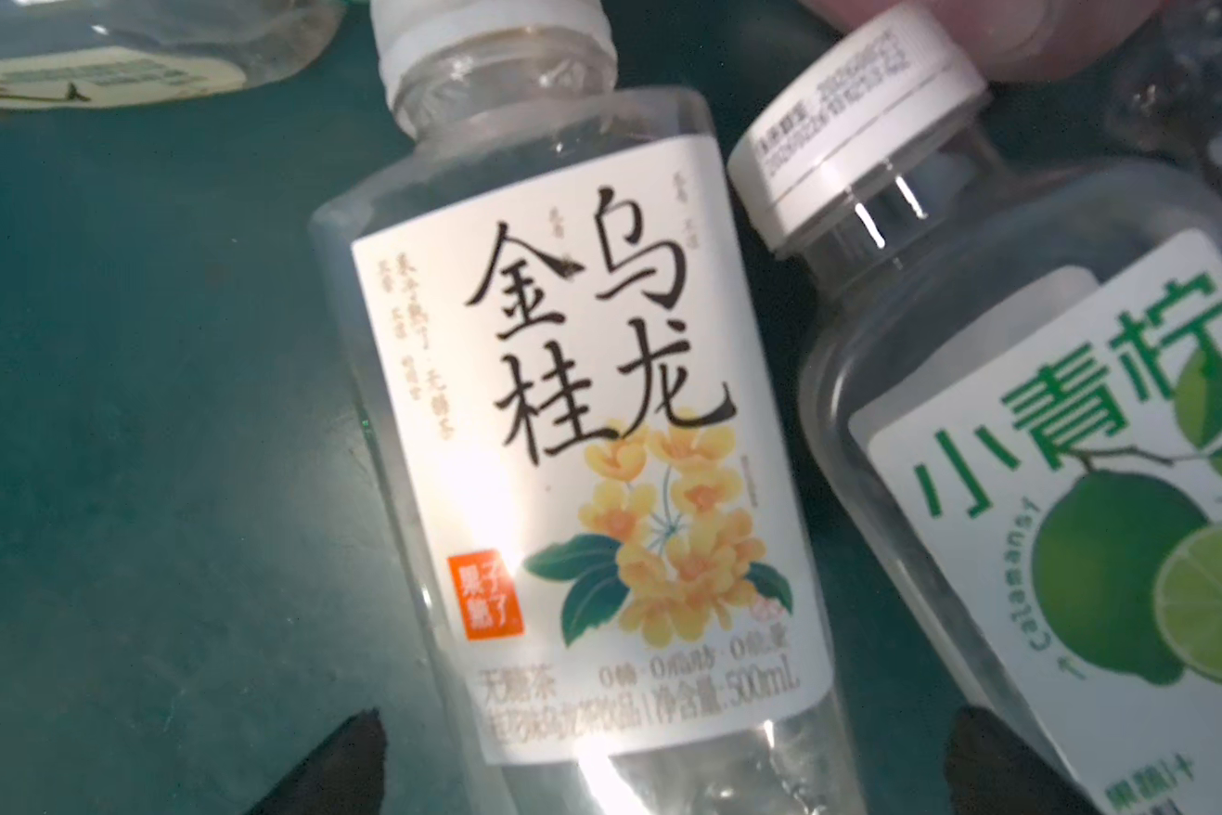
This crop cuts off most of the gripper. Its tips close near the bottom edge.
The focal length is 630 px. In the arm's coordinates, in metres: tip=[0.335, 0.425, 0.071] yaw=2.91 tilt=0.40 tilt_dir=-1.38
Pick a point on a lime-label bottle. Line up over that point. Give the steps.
Lime-label bottle: at (1157, 531)
Spot straight below the gripper: (647, 750)
Gap right in the picture ≈ 0.072 m
Gap up in the picture ≈ 0.032 m
Picture right, in the arm's axes = (cos(yaw), sin(yaw)) = (cos(2.91), sin(2.91)) = (-0.973, 0.230)
Picture up, in the arm's axes = (-sin(yaw), cos(yaw)) = (-0.230, -0.973)
Move = gap right × picture right + gap up × picture up = 0.072 × (-0.973, 0.230) + 0.032 × (-0.230, -0.973) = (-0.077, -0.015) m
Goal = tip + move = (0.335, 0.425) + (-0.077, -0.015) = (0.258, 0.410) m
Length of the move = √((-0.077)² + (-0.015)²) = 0.078 m
Lined up to begin with (within 0.02 m)? 0.078 ≥ 0.02, so no
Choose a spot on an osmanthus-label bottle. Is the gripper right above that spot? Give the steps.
Osmanthus-label bottle: at (588, 454)
Spot straight below the gripper: (647, 750)
Gap right in the picture ≈ -0.007 m
Gap up in the picture ≈ 0.043 m
Picture right, in the arm's axes = (cos(yaw), sin(yaw)) = (cos(2.91), sin(2.91)) = (-0.973, 0.230)
Picture up, in the arm's axes = (-sin(yaw), cos(yaw)) = (-0.230, -0.973)
Move = gap right × picture right + gap up × picture up = -0.007 × (-0.973, 0.230) + 0.043 × (-0.230, -0.973) = (-0.003, -0.043) m
Goal = tip + move = (0.335, 0.425) + (-0.003, -0.043) = (0.332, 0.382) m
Length of the move = √((-0.003)² + (-0.043)²) = 0.043 m
Lined up (within 0.02 m)? 0.043 ≥ 0.02, so no
